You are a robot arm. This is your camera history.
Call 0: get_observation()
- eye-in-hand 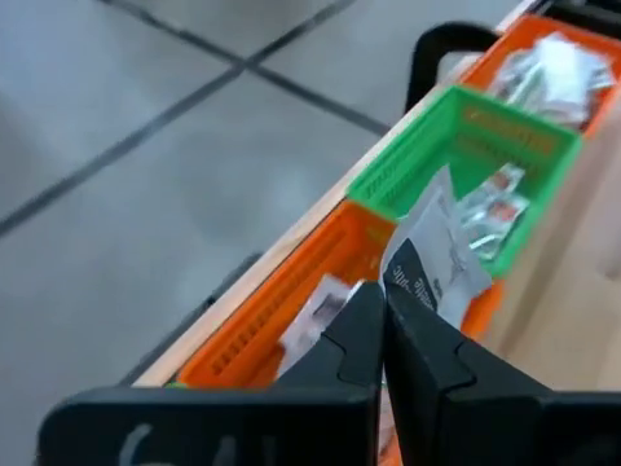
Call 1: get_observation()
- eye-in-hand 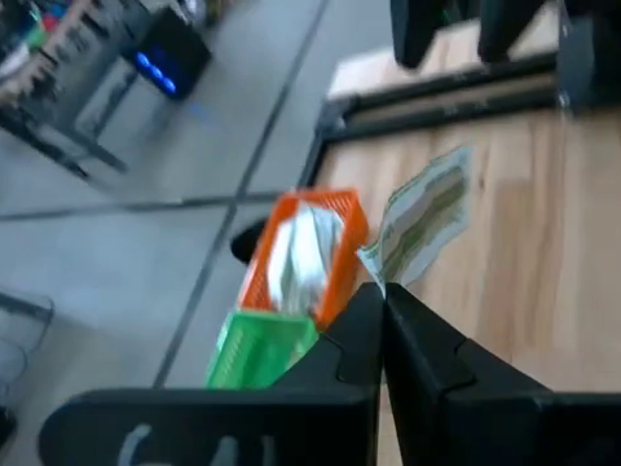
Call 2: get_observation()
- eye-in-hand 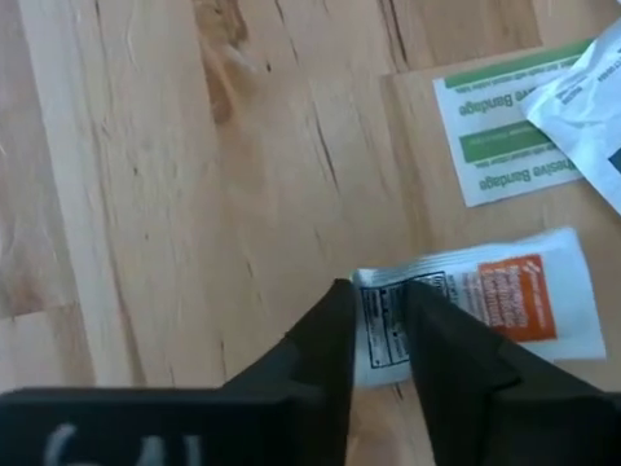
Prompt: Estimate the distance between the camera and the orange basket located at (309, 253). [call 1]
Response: 44cm.

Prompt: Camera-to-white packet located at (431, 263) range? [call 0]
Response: 12cm.

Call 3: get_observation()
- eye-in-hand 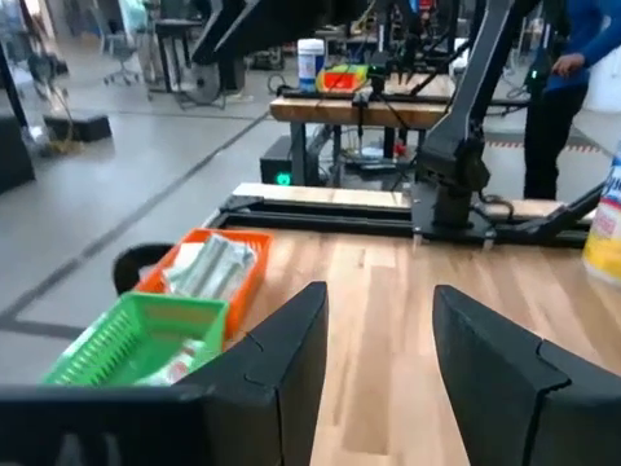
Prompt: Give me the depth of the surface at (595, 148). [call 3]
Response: 349cm.

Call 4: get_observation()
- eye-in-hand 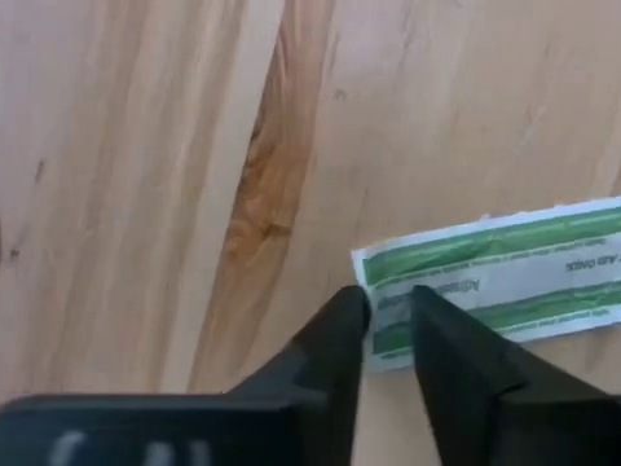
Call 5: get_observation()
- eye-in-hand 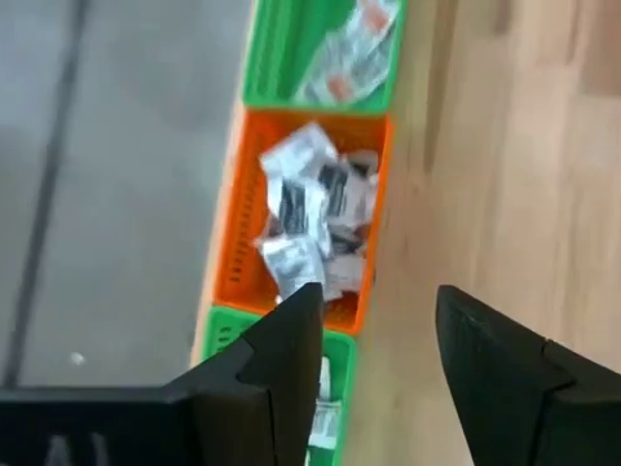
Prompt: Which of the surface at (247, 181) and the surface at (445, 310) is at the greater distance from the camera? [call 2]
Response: The surface at (247, 181).

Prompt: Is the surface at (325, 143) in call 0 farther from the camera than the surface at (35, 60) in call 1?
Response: No.

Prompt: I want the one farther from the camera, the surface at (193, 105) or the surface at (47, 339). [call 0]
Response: The surface at (193, 105).

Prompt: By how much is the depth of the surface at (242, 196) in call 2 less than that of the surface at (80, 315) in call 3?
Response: 175cm.

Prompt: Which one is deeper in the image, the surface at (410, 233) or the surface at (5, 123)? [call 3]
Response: The surface at (5, 123).

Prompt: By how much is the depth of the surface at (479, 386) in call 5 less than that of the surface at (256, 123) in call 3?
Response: 463cm.

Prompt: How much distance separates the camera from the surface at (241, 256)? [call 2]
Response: 11cm.

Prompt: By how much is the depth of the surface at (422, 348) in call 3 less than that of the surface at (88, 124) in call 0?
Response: 136cm.

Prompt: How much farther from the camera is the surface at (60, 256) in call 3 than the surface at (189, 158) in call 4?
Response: 224cm.

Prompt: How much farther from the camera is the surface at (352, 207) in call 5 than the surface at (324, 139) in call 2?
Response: 17cm.

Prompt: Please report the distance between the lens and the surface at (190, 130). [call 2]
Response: 11cm.

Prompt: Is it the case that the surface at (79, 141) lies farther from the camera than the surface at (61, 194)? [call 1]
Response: No.

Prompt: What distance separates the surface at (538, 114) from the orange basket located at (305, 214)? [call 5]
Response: 18cm.

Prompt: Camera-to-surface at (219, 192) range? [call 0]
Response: 151cm.

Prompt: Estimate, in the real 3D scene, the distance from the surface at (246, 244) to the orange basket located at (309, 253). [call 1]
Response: 13cm.

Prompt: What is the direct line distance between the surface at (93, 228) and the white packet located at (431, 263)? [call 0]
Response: 154cm.

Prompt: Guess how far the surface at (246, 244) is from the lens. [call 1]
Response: 55cm.

